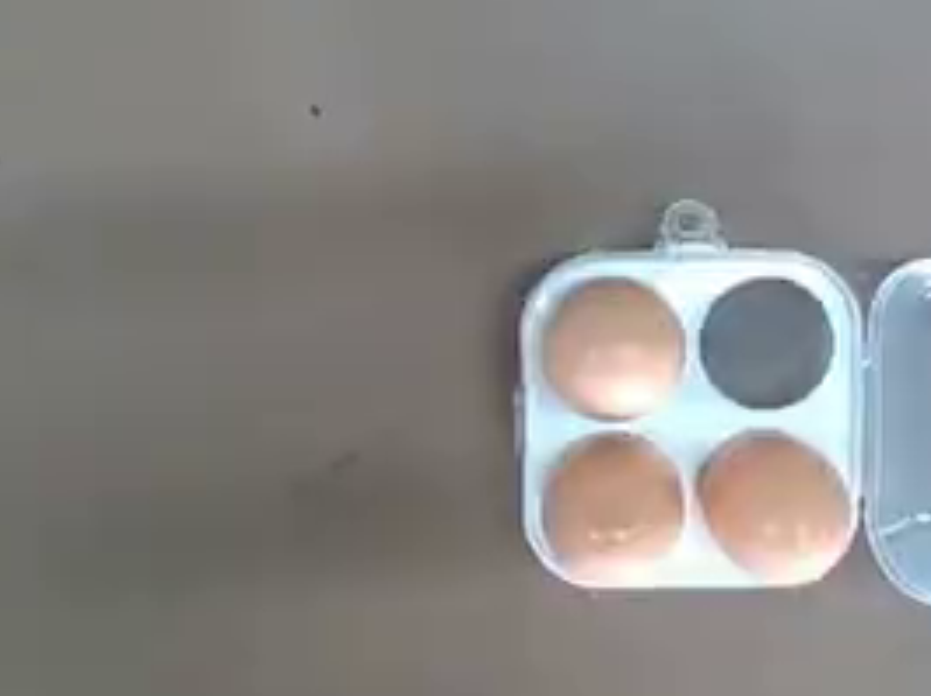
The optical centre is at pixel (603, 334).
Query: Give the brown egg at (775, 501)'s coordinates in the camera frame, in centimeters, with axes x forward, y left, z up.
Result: (39.8, -5.1, -4.9)
